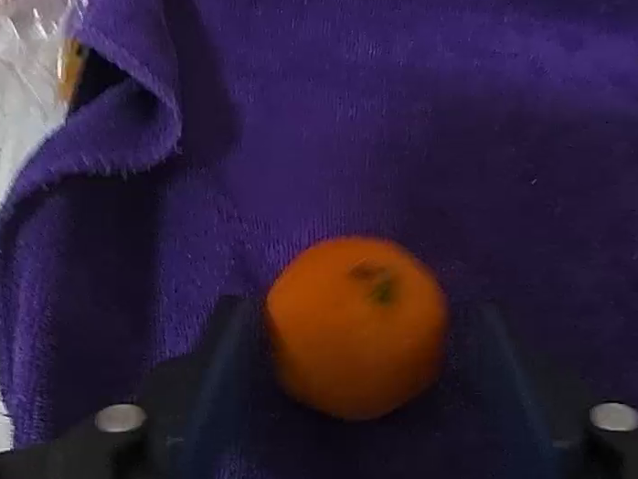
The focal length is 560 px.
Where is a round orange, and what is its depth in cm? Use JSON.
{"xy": [357, 310], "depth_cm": 11.4}
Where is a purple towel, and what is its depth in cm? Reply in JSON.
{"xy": [627, 165], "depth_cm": 18.6}
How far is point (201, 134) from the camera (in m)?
0.164
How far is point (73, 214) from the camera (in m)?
0.118
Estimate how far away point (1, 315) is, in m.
0.103
